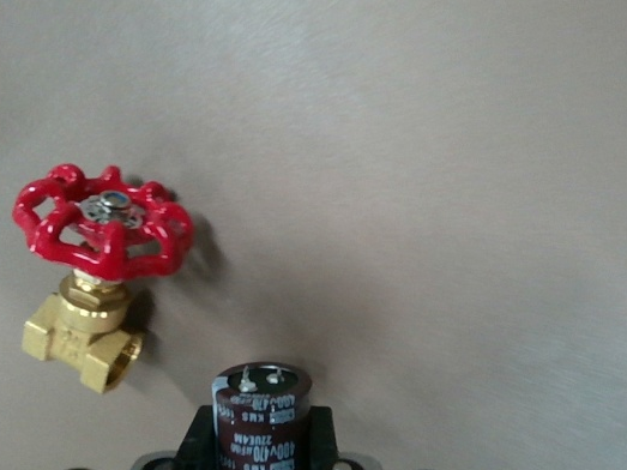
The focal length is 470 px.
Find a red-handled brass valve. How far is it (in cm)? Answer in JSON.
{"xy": [119, 217], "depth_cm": 13.8}
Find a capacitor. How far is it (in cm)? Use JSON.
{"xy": [260, 397], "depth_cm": 13.3}
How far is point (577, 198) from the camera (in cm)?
14.5
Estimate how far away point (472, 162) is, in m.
0.148
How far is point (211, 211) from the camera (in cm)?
16.5
